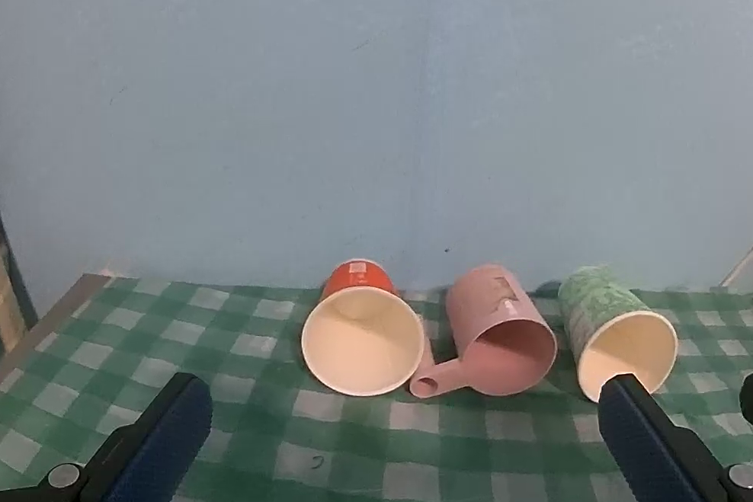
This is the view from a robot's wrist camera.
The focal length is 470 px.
> From this camera angle, which side of the orange paper cup seen at (365, 339) should you search to find the pink mug: left or right? Format: JSON
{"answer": "right"}
> After turning the image a quarter turn clockwise, would the pink mug sit below or above the green paper cup seen at (623, 343)? Format: JSON
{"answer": "above"}
> Suppose the green paper cup seen at (623, 343) stays put and the orange paper cup seen at (365, 339) is blown toward it. Would the orange paper cup seen at (365, 339) drift to the right in the photo? Format: JSON
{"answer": "yes"}
